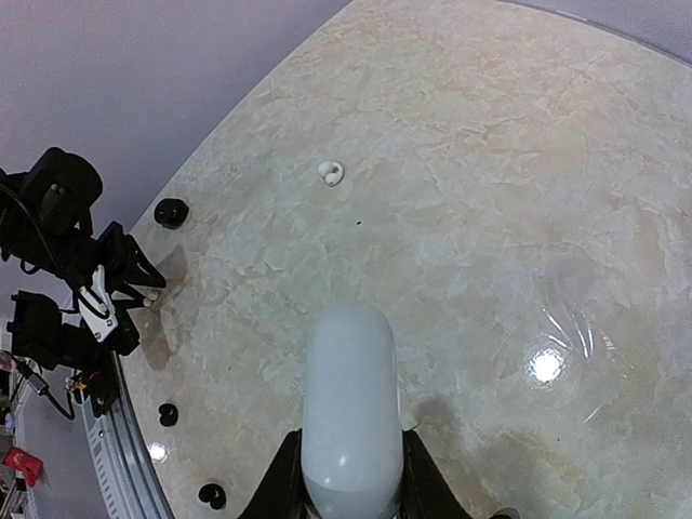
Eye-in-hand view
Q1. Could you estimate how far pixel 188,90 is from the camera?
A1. about 530 mm

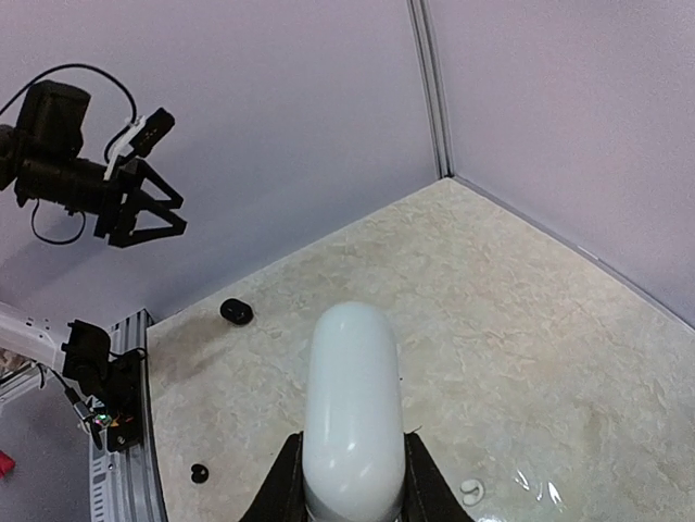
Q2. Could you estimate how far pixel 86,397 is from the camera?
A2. about 509 mm

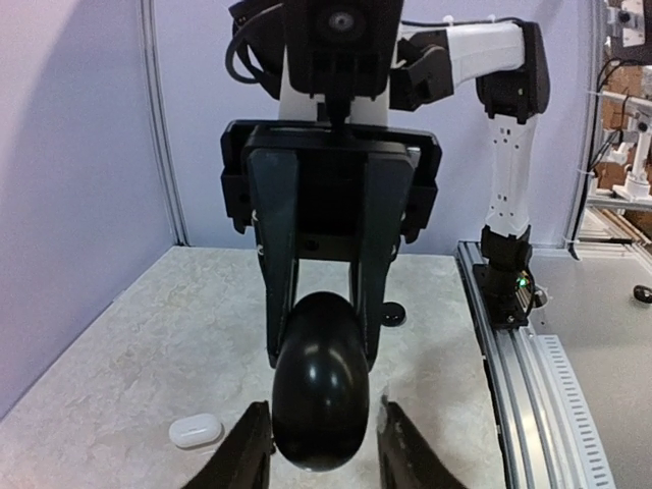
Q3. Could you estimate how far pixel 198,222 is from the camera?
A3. about 903 mm

